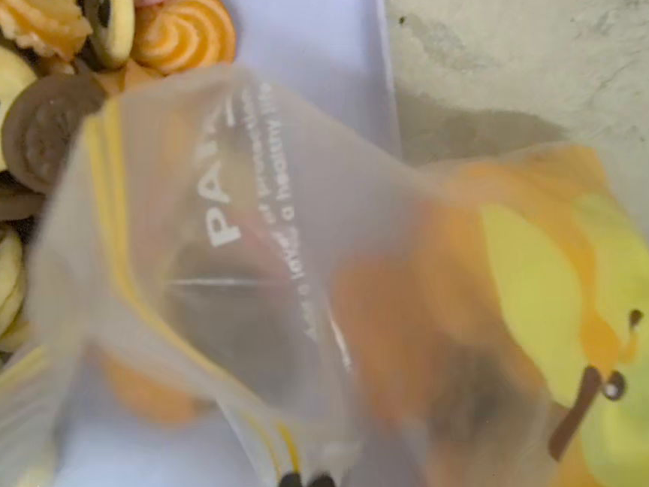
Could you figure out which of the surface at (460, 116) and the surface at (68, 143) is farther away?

the surface at (460, 116)

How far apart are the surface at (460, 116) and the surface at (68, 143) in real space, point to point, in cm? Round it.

14 cm

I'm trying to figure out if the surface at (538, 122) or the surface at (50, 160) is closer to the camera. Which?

the surface at (50, 160)

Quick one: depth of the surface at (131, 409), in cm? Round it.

16 cm

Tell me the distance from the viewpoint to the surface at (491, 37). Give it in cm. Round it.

20 cm

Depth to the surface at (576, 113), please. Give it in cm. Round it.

21 cm

